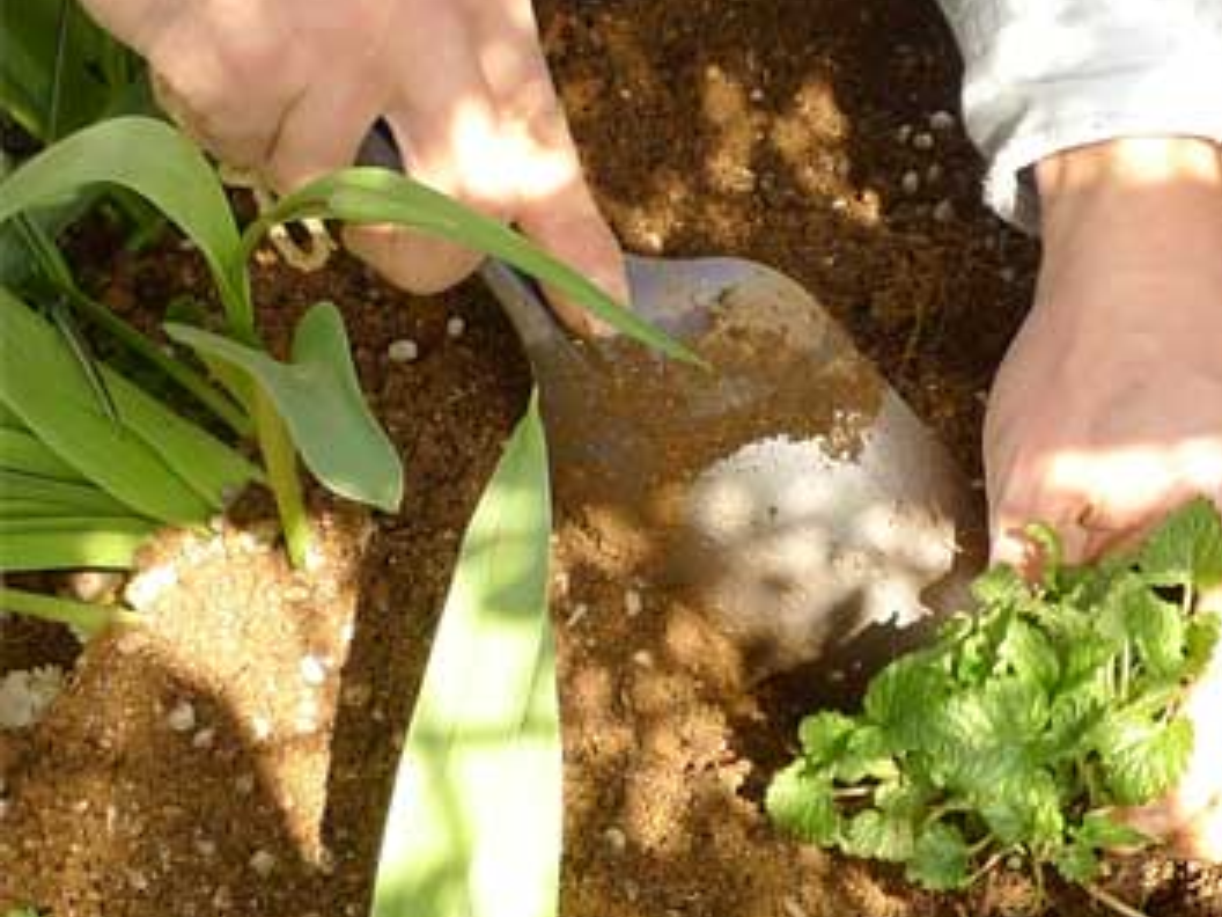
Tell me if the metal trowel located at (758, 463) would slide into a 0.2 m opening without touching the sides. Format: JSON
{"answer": true}
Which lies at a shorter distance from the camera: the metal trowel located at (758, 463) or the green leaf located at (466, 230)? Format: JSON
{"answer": "green leaf"}
